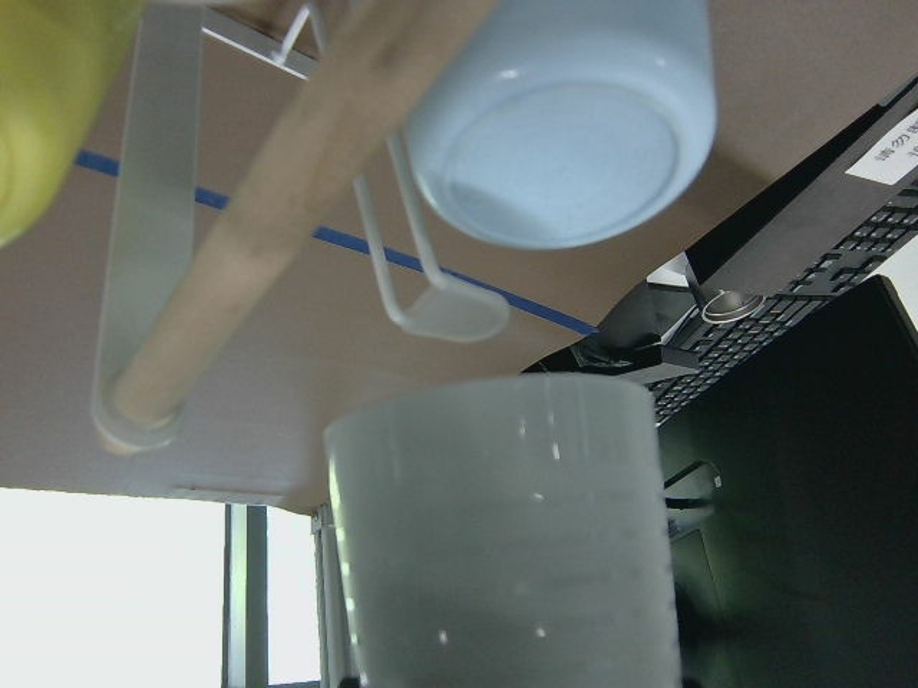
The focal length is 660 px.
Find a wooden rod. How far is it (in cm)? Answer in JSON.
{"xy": [390, 50], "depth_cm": 7.9}
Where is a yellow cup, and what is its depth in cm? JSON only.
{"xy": [62, 49], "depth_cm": 10.0}
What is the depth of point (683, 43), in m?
0.107
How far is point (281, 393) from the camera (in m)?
0.495
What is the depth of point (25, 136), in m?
0.097
